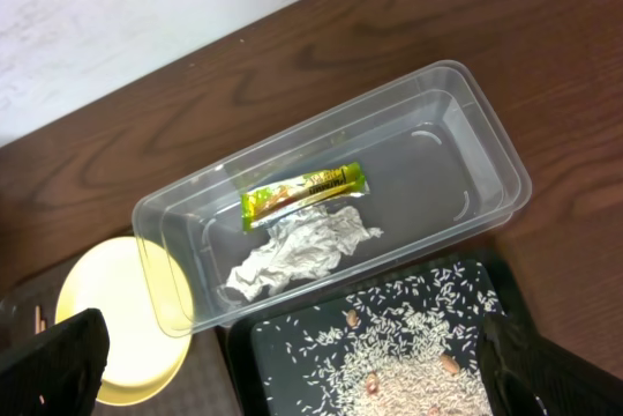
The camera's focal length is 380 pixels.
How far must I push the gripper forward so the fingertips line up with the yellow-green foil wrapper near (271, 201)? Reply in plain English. Along where the gripper points, the separation between its tips and the yellow-green foil wrapper near (271, 201) is 12 inches.
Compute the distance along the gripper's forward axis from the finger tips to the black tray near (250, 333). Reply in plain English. Along the tool axis, the black tray near (250, 333) sits beyond the tool tip by 9 inches.
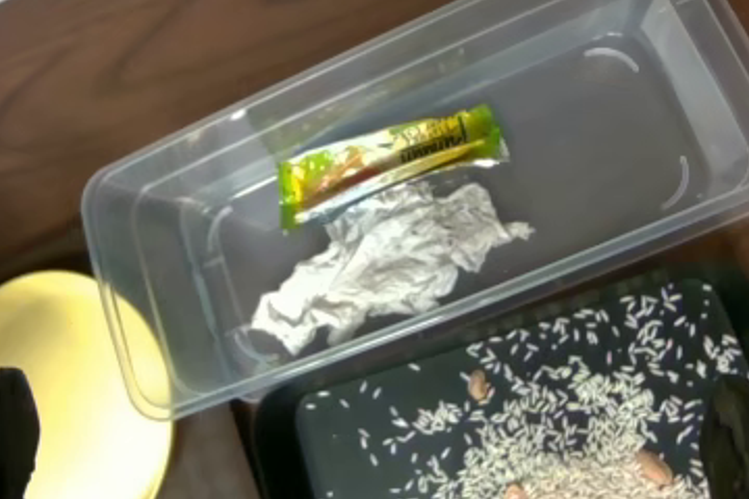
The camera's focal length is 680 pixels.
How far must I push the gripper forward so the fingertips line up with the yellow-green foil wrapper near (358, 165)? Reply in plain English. Along where the gripper points, the separation between its tips and the yellow-green foil wrapper near (358, 165) is 11 inches.
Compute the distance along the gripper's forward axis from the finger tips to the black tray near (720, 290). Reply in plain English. Along the tool axis, the black tray near (720, 290) sits beyond the tool tip by 9 inches.
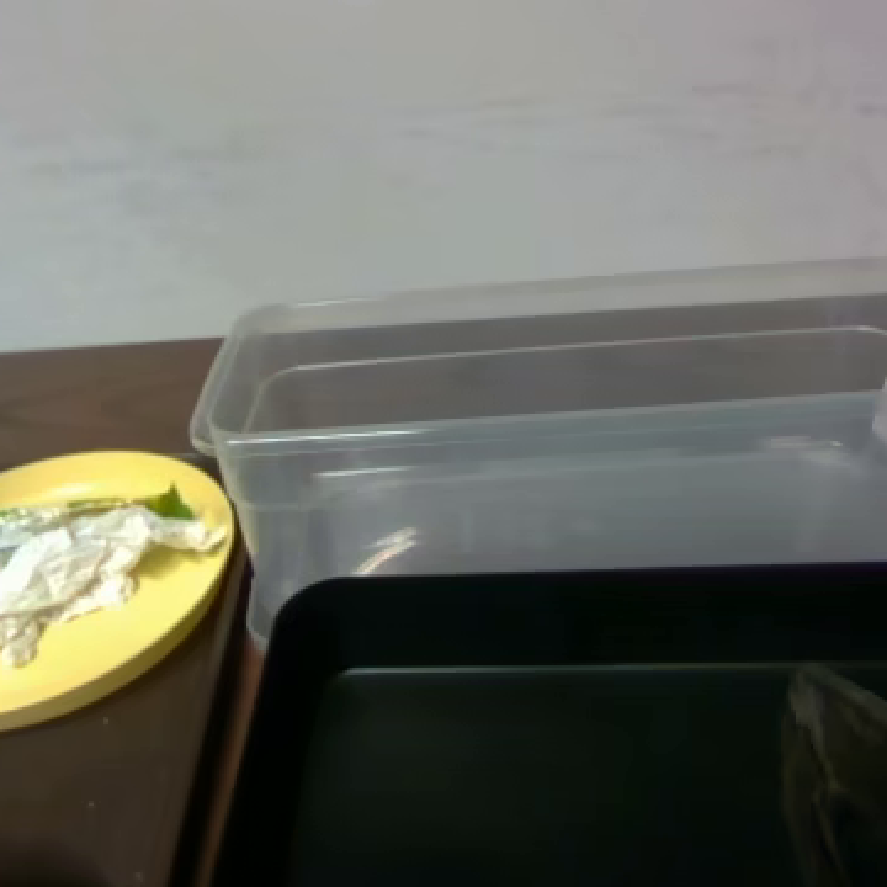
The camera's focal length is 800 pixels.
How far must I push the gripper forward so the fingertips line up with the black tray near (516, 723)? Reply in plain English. Along where the gripper points, the separation between its tips and the black tray near (516, 723) is 6 inches.
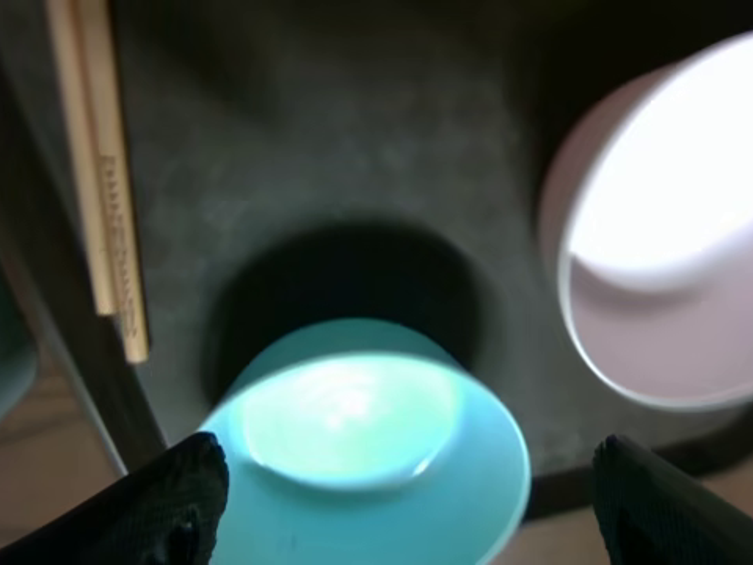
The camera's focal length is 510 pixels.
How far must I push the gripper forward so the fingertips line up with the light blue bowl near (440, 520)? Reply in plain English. Along where the gripper points, the separation between its tips and the light blue bowl near (440, 520) is 3 inches.
